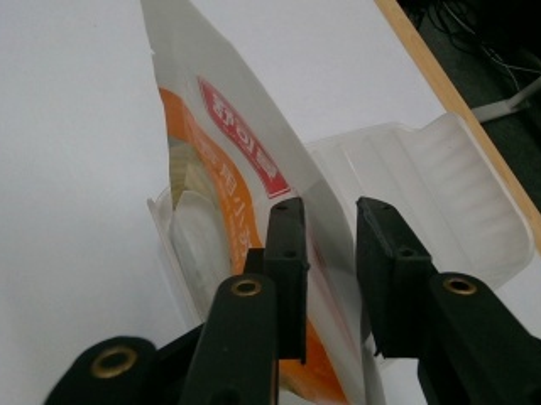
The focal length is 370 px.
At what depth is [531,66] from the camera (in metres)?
1.693

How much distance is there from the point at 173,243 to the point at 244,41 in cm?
21.4

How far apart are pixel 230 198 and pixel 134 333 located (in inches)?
5.44

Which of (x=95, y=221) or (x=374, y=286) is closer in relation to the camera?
(x=374, y=286)

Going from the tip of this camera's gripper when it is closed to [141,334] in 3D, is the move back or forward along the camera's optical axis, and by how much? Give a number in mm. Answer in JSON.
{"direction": "forward", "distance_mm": 131}

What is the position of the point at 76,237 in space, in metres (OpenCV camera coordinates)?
(-0.128, 0.023, 0.252)

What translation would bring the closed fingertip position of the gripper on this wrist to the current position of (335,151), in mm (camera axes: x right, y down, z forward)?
(40, -54, 206)

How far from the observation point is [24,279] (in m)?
0.235

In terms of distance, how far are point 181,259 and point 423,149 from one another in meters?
0.216

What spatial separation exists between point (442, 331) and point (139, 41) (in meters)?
0.338

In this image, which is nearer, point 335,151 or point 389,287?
point 389,287

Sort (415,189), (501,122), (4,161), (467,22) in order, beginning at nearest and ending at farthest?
(4,161), (415,189), (501,122), (467,22)

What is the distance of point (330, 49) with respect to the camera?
393 millimetres

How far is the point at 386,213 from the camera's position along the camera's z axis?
0.304 ft

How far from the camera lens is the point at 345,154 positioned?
0.316m

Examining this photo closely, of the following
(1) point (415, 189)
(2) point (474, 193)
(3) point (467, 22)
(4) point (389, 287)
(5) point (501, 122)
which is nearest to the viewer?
(4) point (389, 287)

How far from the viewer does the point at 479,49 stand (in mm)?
1661

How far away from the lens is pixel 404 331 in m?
0.077

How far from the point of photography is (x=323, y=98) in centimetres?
36.5

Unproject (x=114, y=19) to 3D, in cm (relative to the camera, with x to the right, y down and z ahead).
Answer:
(-13.3, -15.7, 32.4)

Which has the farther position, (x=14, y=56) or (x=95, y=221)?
(x=14, y=56)

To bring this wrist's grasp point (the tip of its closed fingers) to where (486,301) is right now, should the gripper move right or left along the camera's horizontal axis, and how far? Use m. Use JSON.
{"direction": "right", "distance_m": 0.021}

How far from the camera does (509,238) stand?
0.862 feet

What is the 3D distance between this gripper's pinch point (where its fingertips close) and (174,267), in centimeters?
17.7

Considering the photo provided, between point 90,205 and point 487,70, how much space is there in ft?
6.164

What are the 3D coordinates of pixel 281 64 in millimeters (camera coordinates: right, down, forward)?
(12, -137, 364)

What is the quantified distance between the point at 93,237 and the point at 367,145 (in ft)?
0.741
